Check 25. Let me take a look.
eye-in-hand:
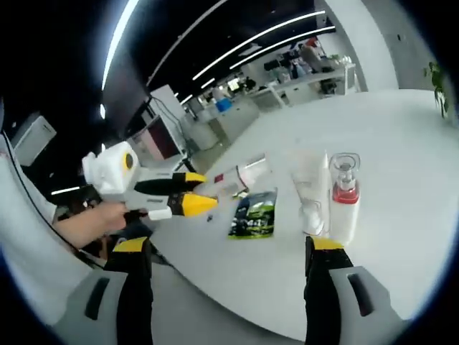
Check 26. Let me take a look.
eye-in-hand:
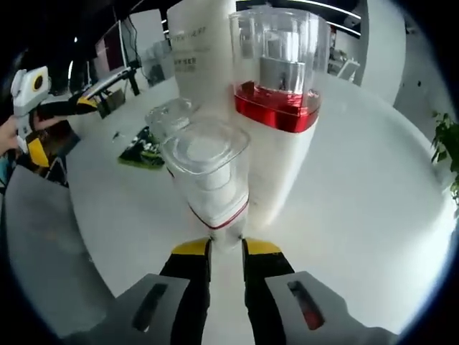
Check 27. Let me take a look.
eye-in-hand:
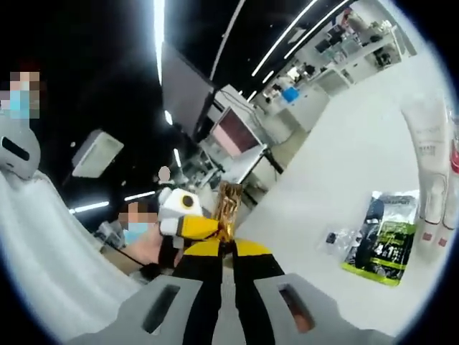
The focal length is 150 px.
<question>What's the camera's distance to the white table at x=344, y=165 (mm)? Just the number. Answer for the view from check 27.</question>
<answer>333</answer>
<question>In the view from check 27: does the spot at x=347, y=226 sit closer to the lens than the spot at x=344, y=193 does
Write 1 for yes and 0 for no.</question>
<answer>1</answer>
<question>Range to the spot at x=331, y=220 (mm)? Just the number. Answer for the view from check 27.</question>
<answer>257</answer>
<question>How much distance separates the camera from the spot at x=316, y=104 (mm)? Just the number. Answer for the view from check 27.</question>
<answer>2151</answer>
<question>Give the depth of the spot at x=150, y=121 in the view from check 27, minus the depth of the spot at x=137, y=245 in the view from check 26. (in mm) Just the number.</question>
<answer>2924</answer>
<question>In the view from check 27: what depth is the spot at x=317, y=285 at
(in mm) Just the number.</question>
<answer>165</answer>
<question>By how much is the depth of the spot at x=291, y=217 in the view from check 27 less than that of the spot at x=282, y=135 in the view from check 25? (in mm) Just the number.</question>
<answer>296</answer>
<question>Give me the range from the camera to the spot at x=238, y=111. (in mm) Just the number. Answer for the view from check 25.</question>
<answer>2717</answer>
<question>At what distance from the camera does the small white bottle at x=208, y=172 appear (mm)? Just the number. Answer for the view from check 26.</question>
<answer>58</answer>
